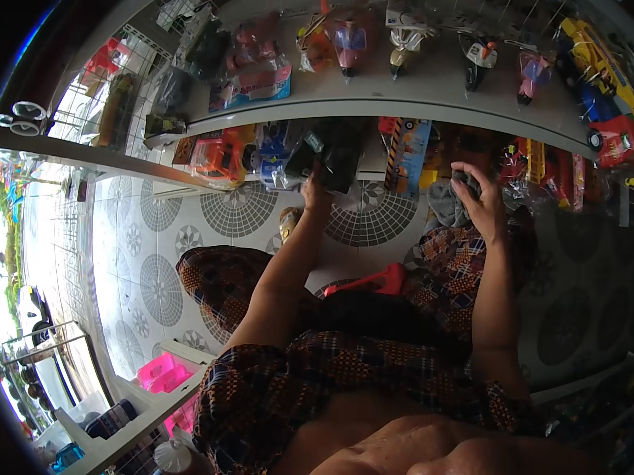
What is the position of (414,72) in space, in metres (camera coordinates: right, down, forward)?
(0.156, -0.285, 0.323)

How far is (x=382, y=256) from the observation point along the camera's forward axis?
2.592ft

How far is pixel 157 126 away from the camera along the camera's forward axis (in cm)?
44.1

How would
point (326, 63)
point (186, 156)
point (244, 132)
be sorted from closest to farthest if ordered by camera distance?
1. point (326, 63)
2. point (186, 156)
3. point (244, 132)

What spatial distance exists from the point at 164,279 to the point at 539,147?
1.52 metres

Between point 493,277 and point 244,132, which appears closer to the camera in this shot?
point 493,277

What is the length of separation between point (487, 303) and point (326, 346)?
0.26 metres

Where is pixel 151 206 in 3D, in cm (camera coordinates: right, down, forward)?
(-85.6, -16.2, 103.5)

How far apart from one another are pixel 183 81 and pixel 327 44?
0.34m

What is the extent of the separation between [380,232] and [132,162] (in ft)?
2.65

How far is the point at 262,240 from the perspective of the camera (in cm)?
88.4

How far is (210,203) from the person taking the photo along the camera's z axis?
943 mm

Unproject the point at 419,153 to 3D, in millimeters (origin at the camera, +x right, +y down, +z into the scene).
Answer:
(221, -187, 481)

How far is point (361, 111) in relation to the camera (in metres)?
0.53

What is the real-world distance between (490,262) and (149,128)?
0.74 m

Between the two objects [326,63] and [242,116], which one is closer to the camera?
[326,63]

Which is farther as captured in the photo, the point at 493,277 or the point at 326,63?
the point at 326,63

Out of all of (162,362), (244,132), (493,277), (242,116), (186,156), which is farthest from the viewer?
(162,362)

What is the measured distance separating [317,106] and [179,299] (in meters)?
0.99

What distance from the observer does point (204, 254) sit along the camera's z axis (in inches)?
18.76

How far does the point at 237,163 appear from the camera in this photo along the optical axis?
2.171 feet

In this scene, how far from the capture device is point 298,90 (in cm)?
37.0

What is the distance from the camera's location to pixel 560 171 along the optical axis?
1.280 feet
